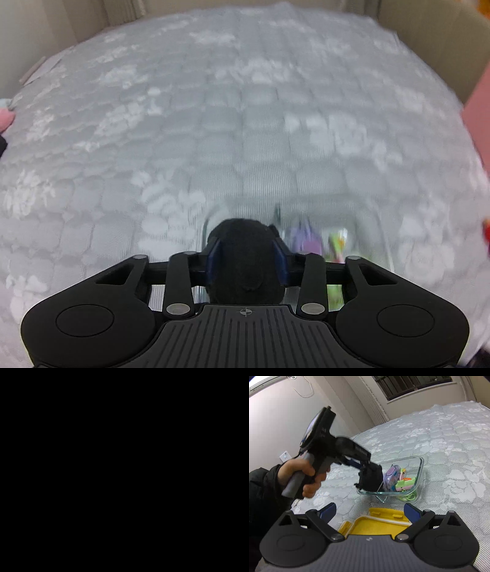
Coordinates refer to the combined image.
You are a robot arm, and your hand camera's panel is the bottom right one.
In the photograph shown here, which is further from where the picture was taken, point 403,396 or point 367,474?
point 403,396

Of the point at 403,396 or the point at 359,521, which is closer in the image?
the point at 359,521

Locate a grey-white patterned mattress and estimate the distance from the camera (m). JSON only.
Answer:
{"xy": [444, 439], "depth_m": 0.369}

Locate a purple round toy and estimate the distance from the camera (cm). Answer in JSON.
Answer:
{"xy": [391, 477], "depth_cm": 28.7}

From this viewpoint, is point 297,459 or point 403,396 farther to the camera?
point 403,396

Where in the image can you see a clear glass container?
[420,472]

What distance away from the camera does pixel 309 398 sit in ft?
4.082

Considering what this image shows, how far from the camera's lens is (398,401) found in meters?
1.697

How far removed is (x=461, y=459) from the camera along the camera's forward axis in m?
0.248

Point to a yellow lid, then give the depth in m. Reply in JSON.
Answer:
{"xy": [374, 525], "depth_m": 0.263}

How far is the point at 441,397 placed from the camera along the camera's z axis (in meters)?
1.200

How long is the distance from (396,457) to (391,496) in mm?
216

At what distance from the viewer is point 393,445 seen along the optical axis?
0.583 metres

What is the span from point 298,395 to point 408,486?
1.945 m

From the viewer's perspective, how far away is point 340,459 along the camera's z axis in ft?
0.835

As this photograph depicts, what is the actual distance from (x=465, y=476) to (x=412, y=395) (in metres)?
2.003

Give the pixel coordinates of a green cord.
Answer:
(408, 497)

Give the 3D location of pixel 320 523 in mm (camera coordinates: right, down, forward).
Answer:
(-35, 32, 70)

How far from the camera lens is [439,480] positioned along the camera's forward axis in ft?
0.837

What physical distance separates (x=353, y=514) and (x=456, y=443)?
0.450 meters

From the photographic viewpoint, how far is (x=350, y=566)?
0.112 feet

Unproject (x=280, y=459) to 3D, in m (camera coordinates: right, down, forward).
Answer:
(-1.082, -0.224, 1.043)
